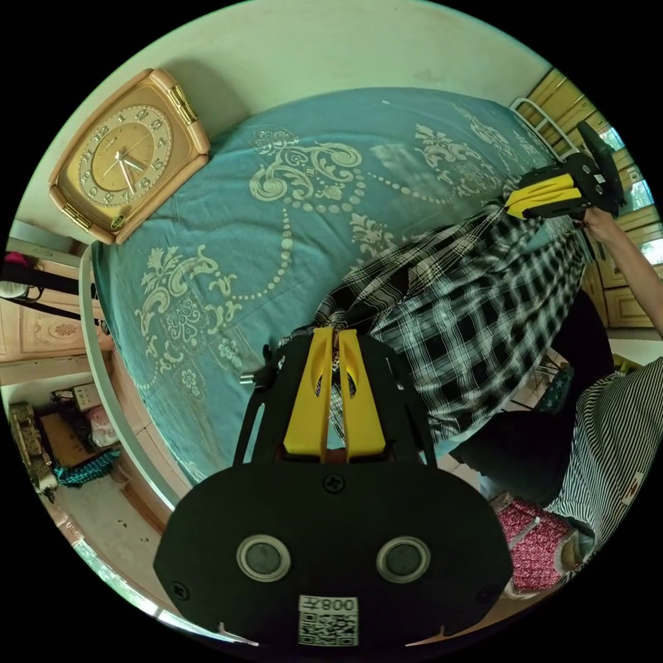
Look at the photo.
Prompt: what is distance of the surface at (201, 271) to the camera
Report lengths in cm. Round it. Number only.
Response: 29

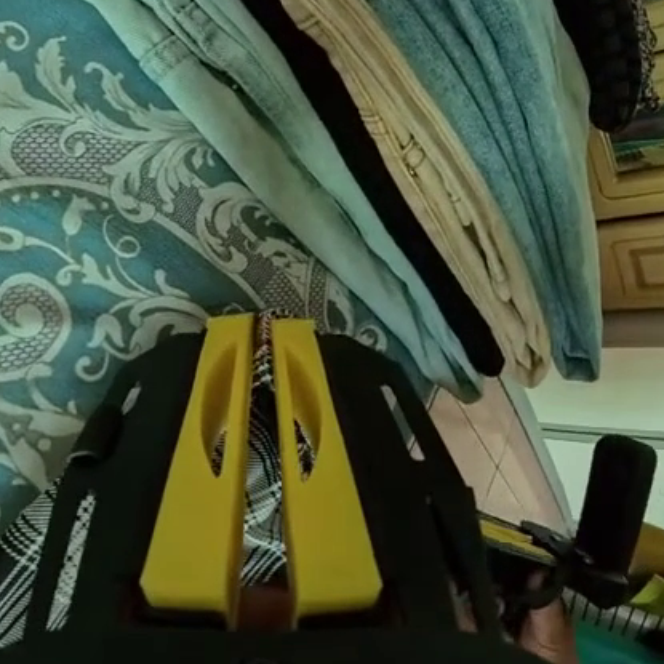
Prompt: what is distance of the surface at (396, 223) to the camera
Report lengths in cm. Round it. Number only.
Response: 23

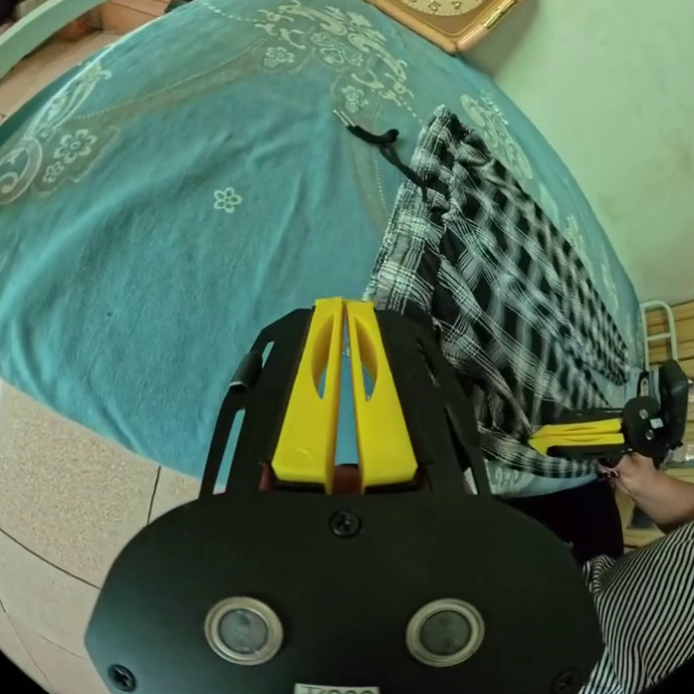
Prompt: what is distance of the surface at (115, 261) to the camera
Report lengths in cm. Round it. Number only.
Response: 14

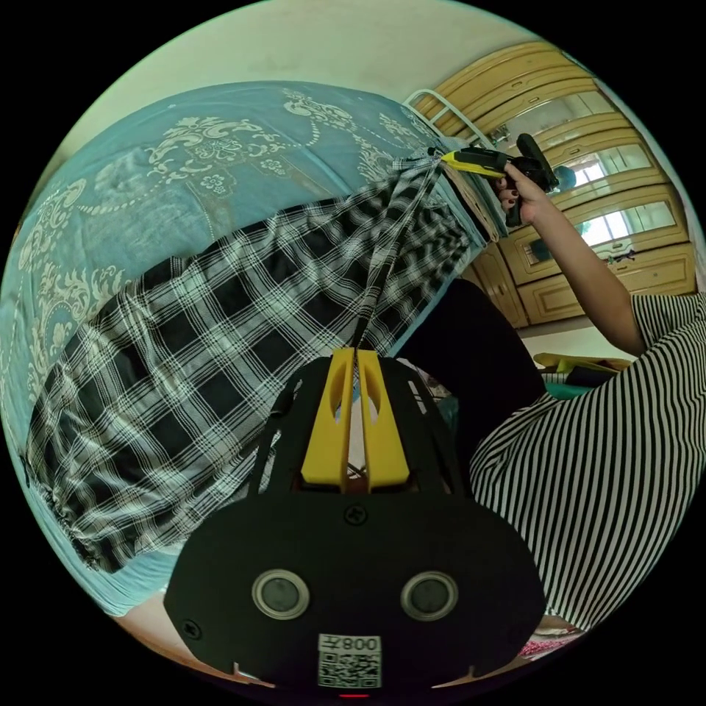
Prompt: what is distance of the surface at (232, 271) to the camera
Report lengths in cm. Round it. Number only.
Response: 20

